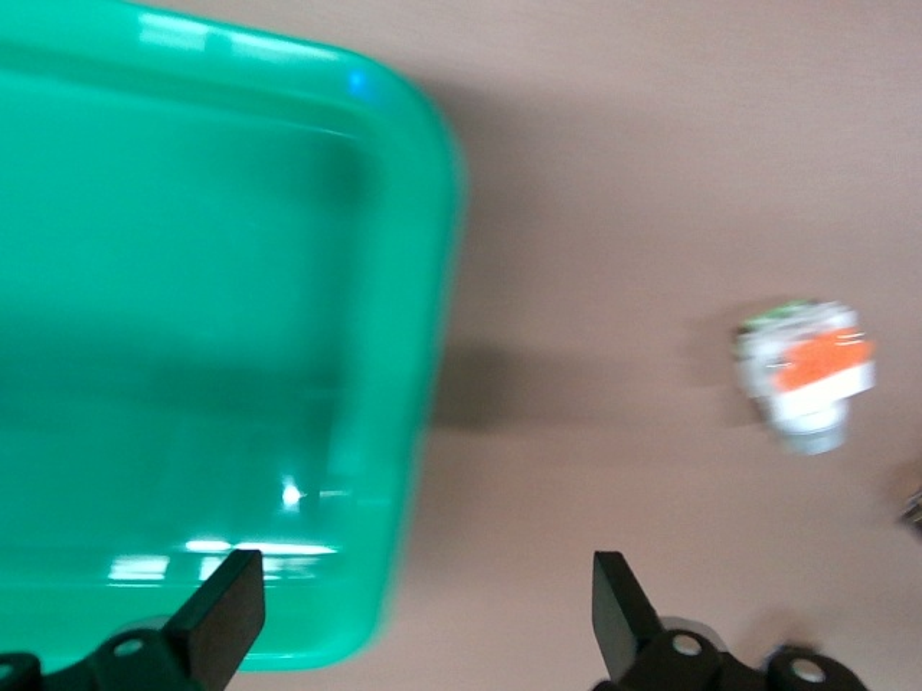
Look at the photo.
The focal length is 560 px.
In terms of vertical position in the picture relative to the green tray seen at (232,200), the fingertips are further down.
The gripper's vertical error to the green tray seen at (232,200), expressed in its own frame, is 4.4 inches up.
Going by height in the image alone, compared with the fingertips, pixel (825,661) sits lower.
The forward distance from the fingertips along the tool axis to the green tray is 1.3 inches.
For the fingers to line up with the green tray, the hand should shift 2.7 inches to the left.
